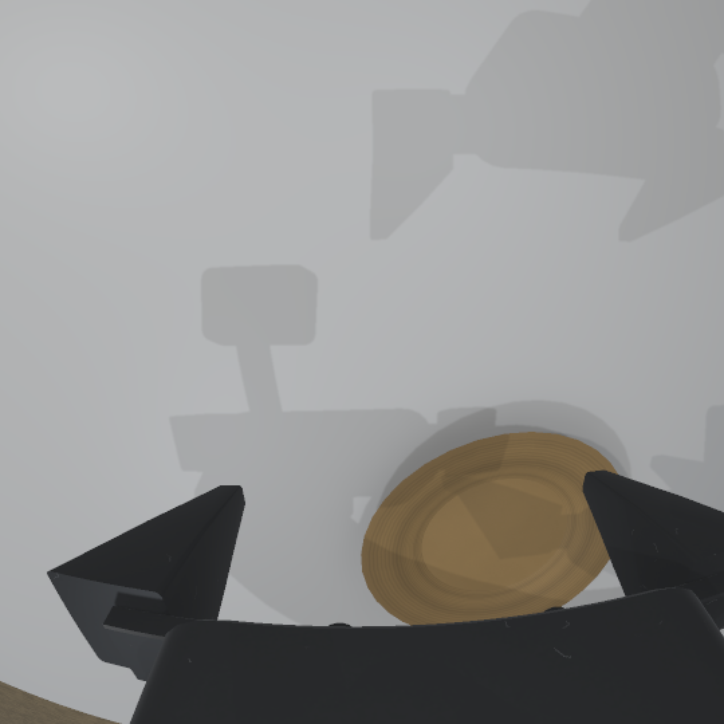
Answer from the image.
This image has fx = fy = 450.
how far sideways is the plate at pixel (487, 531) from the tool tip
1. left 5.2 centimetres 2. right 5.2 centimetres
2. right 5.2 centimetres
Aligning with the spot at pixel (377, 339). Lateral correction? Vertical correction? I need it in cm.
left 1.1 centimetres; up 1.6 centimetres
What's the depth of the plate in this frame?
1. 23.9 centimetres 2. 13.5 centimetres
1. 23.9 centimetres
From the fingertips, how far forward (along the gripper axis) is the spot at pixel (705, 133)?
1. 15.3 centimetres 2. 9.7 centimetres
2. 9.7 centimetres
Tell me how to nudge the arm so it's aiming right at the spot at pixel (613, 161).
1. left 9.9 centimetres; down 10.5 centimetres 2. left 9.9 centimetres; up 10.5 centimetres 3. right 9.9 centimetres; up 10.5 centimetres 4. right 9.9 centimetres; down 10.5 centimetres
3. right 9.9 centimetres; up 10.5 centimetres
which direction should the robot hand go, and how much, to face the spot at pixel (705, 133) straight on
1. left 15.9 centimetres; up 13.1 centimetres 2. right 15.9 centimetres; down 13.1 centimetres 3. right 15.9 centimetres; up 13.1 centimetres 4. left 15.9 centimetres; down 13.1 centimetres
3. right 15.9 centimetres; up 13.1 centimetres
